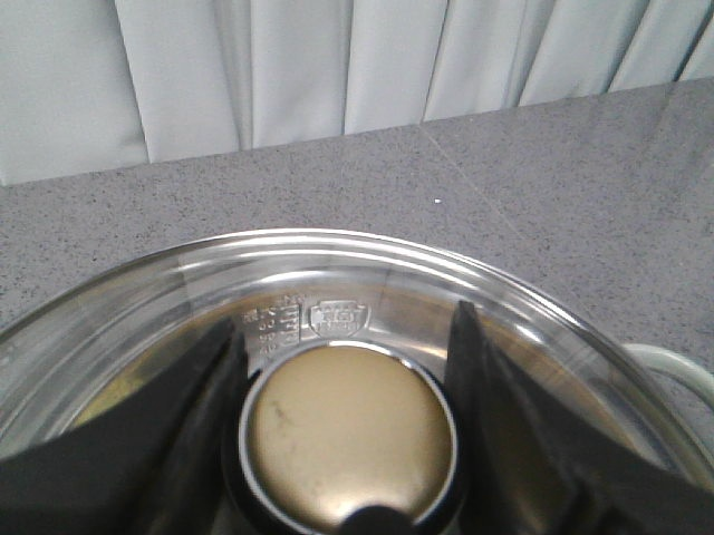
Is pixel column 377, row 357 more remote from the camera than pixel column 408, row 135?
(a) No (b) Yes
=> (a) No
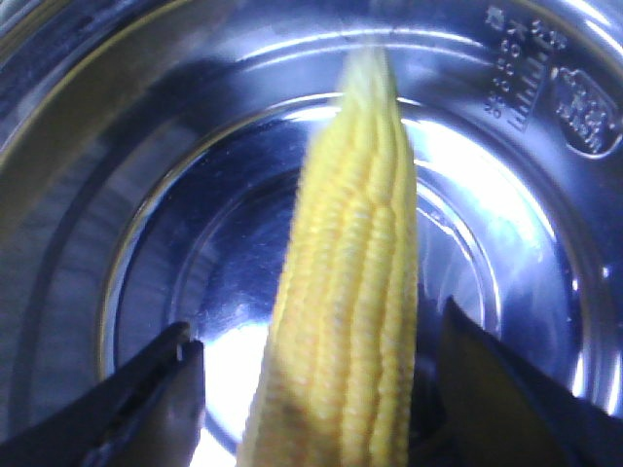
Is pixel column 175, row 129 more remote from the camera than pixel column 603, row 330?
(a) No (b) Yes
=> (b) Yes
